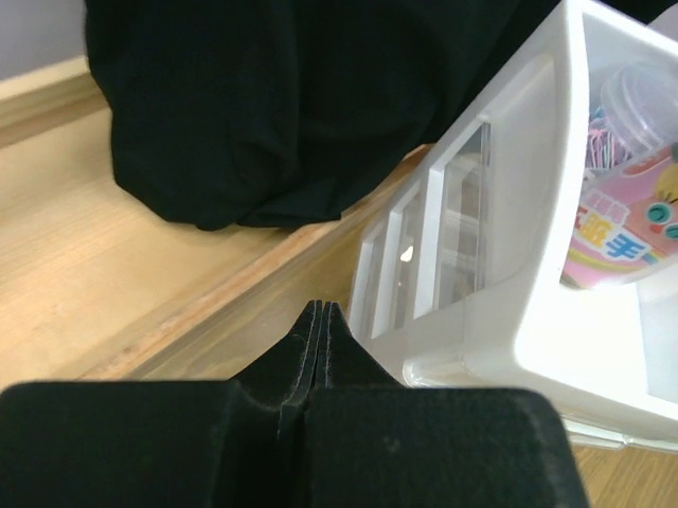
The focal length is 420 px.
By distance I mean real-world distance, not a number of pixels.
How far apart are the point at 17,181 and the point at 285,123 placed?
0.24 metres

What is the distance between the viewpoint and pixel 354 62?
0.24m

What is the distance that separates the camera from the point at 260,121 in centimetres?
26.4

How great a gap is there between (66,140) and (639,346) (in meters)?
0.44

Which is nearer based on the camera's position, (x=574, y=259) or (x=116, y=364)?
(x=574, y=259)

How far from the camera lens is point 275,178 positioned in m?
0.31

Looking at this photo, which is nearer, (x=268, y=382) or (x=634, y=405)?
(x=268, y=382)

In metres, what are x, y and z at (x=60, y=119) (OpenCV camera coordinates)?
(-0.239, -0.119, 0.349)

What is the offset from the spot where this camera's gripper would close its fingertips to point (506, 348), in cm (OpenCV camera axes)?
(6.9, 1.5, 0.7)

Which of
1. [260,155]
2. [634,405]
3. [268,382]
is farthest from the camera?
[260,155]

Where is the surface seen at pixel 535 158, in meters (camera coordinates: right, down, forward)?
(0.084, -0.044, 0.179)

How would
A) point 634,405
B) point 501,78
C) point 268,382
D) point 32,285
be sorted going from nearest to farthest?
point 268,382, point 634,405, point 501,78, point 32,285

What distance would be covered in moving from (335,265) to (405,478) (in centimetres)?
36.9

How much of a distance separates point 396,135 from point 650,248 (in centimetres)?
17.1

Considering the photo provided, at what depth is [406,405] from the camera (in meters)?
0.03

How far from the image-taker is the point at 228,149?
288mm

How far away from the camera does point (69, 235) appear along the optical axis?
32.8 centimetres

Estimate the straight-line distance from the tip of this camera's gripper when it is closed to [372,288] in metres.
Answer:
0.20

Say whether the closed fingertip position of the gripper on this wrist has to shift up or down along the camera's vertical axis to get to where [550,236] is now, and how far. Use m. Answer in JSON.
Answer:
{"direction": "up", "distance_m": 0.027}

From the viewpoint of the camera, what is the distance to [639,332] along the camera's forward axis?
0.22 meters

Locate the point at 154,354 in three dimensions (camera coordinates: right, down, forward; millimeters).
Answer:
(-126, 64, 276)

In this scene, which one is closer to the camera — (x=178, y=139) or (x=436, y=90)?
(x=436, y=90)

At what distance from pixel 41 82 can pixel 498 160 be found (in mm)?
342

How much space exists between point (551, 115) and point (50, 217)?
1.177 feet

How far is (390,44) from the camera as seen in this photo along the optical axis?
0.754 ft

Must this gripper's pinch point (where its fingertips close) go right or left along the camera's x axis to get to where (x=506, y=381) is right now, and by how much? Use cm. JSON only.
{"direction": "right", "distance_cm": 7.5}

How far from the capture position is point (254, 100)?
0.26 metres
